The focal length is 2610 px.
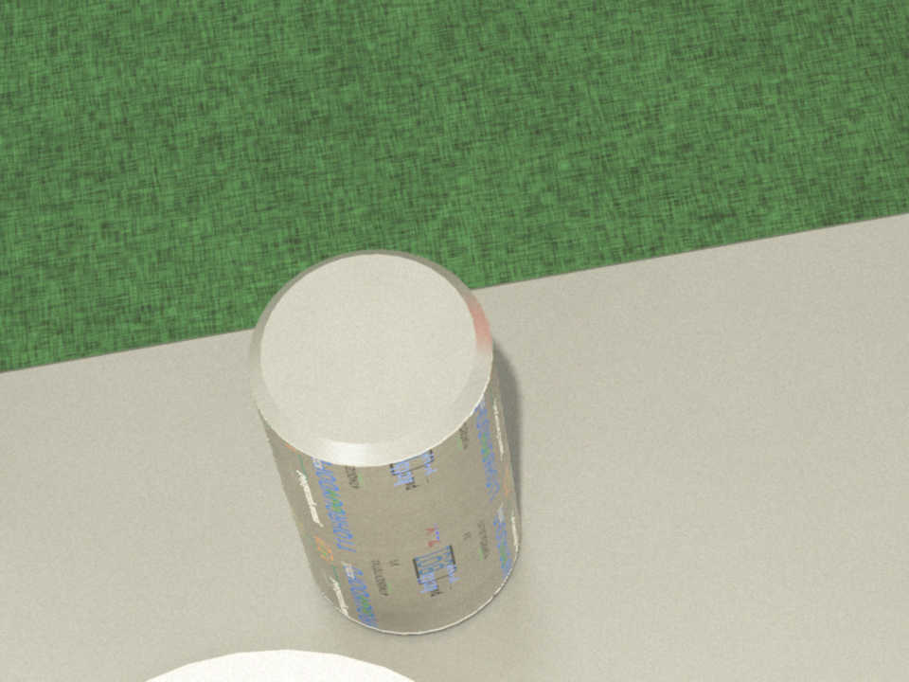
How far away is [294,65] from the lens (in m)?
1.705

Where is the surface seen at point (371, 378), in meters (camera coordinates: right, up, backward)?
(-0.022, -0.010, -0.691)

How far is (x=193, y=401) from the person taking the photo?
2.729 feet

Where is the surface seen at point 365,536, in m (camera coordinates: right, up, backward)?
(-0.025, -0.054, -0.723)

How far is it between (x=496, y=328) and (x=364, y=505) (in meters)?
0.145

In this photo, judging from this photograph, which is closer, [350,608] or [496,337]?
[350,608]

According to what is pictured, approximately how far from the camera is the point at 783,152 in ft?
5.379

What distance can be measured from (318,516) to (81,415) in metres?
0.139

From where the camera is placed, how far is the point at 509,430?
0.817m

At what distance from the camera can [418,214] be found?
1641 mm

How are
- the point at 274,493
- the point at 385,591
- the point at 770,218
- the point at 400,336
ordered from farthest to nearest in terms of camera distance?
the point at 770,218
the point at 274,493
the point at 385,591
the point at 400,336

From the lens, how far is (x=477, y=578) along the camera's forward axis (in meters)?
0.766

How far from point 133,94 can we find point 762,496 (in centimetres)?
97.9

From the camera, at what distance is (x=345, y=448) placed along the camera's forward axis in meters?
0.682

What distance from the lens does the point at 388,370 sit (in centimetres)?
69.1

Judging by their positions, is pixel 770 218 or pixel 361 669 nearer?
pixel 361 669

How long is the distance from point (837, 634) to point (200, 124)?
3.225ft
